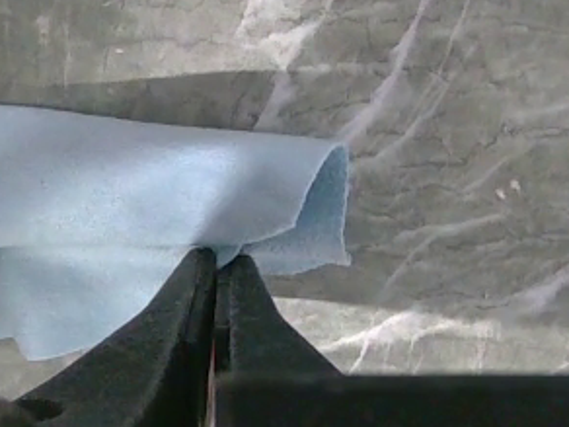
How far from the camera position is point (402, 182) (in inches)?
5.30

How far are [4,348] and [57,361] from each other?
14mm

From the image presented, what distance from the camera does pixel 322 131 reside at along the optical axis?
134 millimetres

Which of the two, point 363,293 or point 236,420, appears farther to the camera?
point 363,293

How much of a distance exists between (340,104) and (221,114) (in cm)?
2.2

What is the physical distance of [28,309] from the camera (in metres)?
0.170

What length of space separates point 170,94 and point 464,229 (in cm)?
5.8

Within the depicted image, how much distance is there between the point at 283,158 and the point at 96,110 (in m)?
0.038

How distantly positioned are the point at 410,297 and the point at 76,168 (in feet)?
0.221

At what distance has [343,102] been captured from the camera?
0.130 m

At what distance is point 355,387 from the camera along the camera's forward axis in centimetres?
3.5

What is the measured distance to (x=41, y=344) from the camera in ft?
0.571

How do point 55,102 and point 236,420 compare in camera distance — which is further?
point 55,102

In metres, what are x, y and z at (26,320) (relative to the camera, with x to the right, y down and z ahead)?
(-0.058, 0.024, 0.171)

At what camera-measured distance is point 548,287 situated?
0.451 feet

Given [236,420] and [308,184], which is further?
[308,184]

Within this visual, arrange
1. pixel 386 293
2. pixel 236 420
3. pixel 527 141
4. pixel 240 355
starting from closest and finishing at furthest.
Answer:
pixel 236 420 < pixel 240 355 < pixel 527 141 < pixel 386 293

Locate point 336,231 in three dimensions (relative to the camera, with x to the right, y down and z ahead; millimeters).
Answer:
(9, 3, 141)

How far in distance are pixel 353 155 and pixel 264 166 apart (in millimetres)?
16

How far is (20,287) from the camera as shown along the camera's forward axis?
0.167 metres

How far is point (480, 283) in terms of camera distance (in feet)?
0.461

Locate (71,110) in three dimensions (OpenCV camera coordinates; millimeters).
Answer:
(-41, -20, 145)

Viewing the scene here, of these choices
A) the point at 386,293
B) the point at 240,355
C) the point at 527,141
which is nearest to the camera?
the point at 240,355
